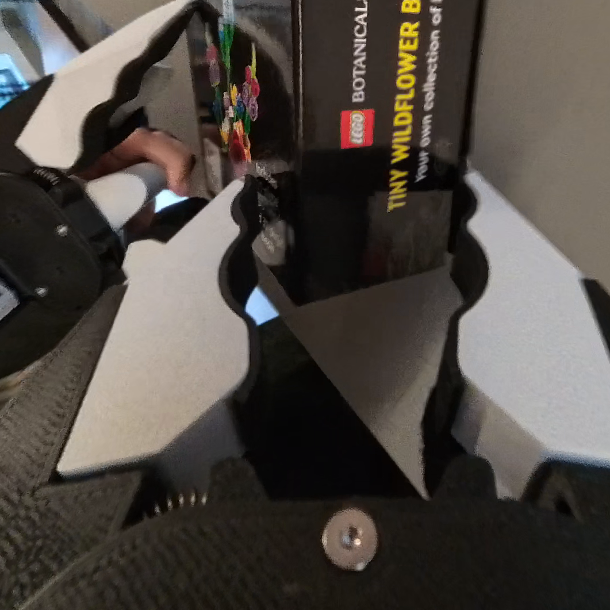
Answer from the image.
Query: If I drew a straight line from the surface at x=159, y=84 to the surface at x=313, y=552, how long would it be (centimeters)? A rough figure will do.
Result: 23
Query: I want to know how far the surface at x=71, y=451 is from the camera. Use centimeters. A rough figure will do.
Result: 7
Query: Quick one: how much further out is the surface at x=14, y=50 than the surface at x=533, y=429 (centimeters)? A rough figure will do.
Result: 357
